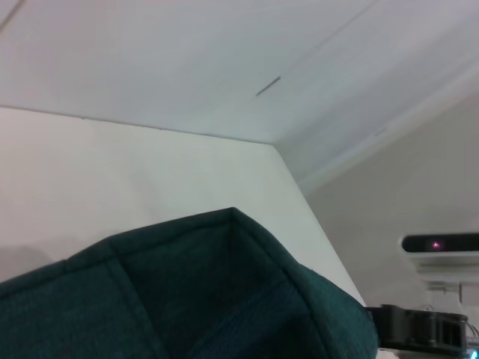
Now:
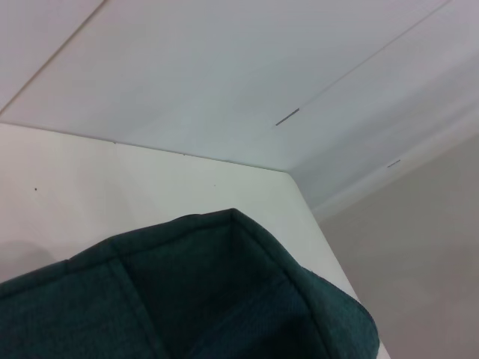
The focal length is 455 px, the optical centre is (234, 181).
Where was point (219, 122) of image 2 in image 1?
[196, 93]
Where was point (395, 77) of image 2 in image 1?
[380, 41]
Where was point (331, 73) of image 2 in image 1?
[313, 37]
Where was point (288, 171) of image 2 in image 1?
[273, 143]
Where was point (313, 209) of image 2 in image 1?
[301, 181]
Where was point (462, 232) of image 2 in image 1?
[449, 200]
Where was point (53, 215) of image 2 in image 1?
[14, 198]
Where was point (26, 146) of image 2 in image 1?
out of view
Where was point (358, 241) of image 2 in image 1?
[346, 212]
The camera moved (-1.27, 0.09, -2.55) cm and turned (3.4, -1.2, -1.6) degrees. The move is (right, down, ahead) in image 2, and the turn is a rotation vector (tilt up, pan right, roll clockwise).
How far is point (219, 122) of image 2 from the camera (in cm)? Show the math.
Same point in image 1: (196, 93)
Lens distortion: small
With the camera's turn undone = (196, 93) rotated by (-3.4, 1.2, 1.6) degrees = (208, 120)
Parallax in x = 208 - 219 = -11 px
Pixels from centre = 208 - 234 = -26 px
Depth = (focal length × move right - pixels from centre × move ahead) / parallax = (455 × (-1.27) - (-26) × (-2.55)) / (-11) = (-577.85 - 66.3) / (-11) = -644.15 / (-11) = 58.6 cm
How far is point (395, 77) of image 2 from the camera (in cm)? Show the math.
Same point in image 1: (380, 41)
Lens distortion: small
With the camera's turn undone = (380, 41) rotated by (-3.4, 1.2, 1.6) degrees = (392, 73)
Parallax in y = 73 - 77 = -4 px, too small to triangulate
Estimated depth ≈ 69.0 cm
